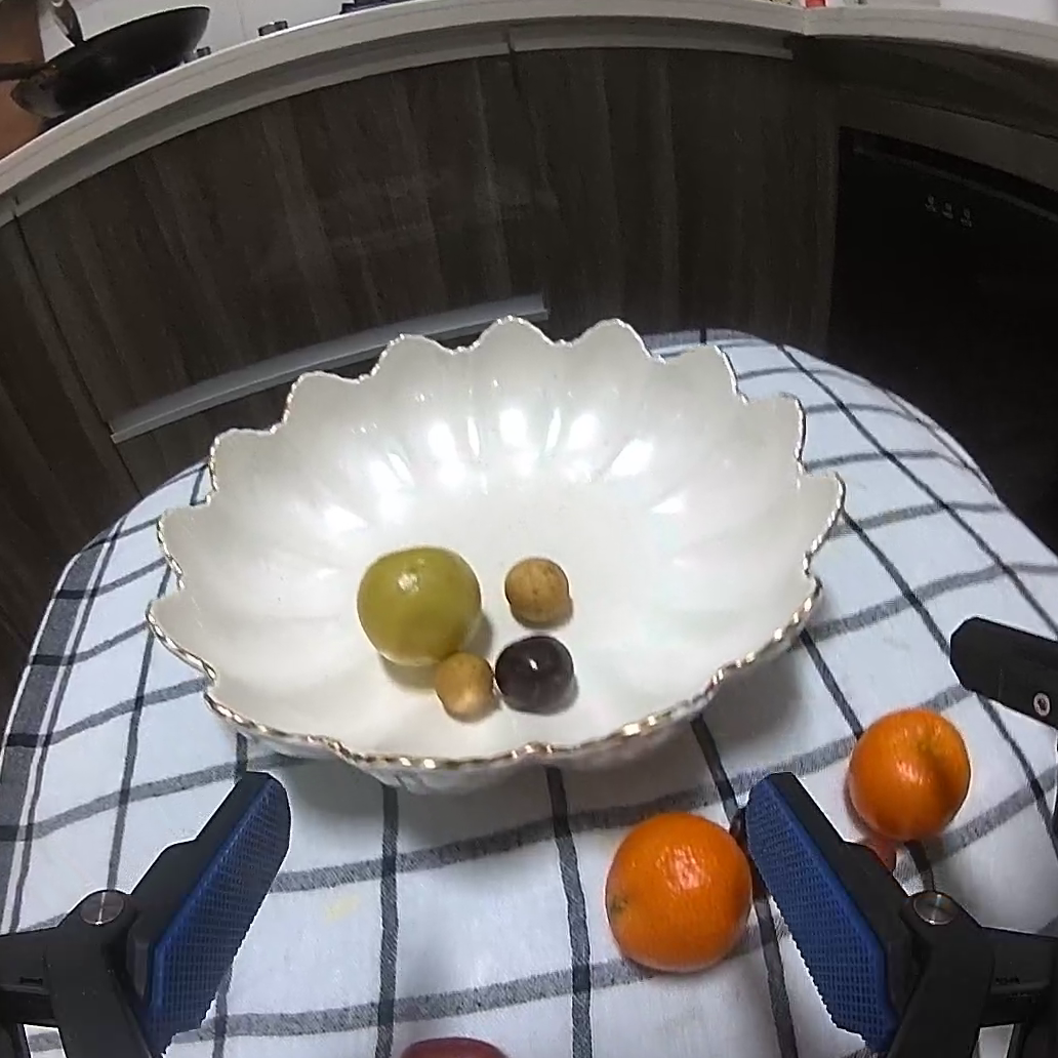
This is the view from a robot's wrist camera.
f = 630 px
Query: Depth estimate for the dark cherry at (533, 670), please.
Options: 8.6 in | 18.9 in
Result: 8.6 in
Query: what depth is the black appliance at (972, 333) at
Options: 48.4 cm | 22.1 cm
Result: 48.4 cm
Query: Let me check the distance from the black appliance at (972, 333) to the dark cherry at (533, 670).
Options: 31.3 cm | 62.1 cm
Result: 62.1 cm
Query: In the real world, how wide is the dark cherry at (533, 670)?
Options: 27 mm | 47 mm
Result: 27 mm
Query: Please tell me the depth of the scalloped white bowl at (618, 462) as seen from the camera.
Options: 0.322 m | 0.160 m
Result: 0.322 m
